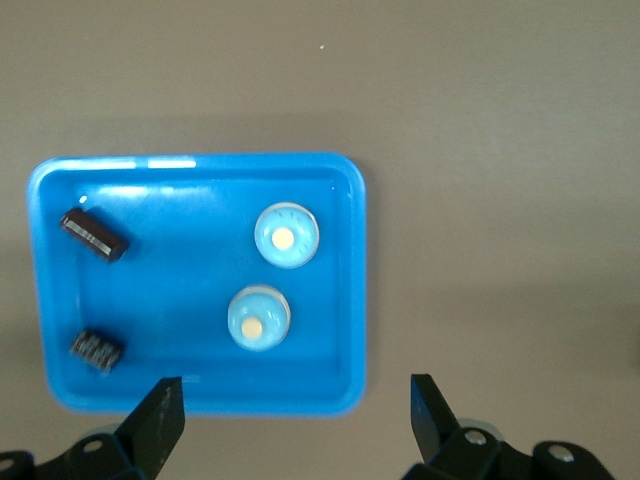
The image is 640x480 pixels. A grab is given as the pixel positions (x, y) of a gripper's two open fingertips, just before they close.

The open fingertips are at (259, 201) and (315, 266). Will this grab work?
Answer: Yes

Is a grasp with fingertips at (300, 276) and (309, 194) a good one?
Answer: Yes

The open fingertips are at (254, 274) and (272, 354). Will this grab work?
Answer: Yes

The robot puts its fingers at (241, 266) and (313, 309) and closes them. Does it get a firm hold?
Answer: No

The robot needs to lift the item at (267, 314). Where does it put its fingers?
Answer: [[225, 293], [295, 336]]

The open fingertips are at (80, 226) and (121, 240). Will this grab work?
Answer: No

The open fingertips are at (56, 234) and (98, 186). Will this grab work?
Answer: No

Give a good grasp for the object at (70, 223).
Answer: [[92, 267], [100, 193]]

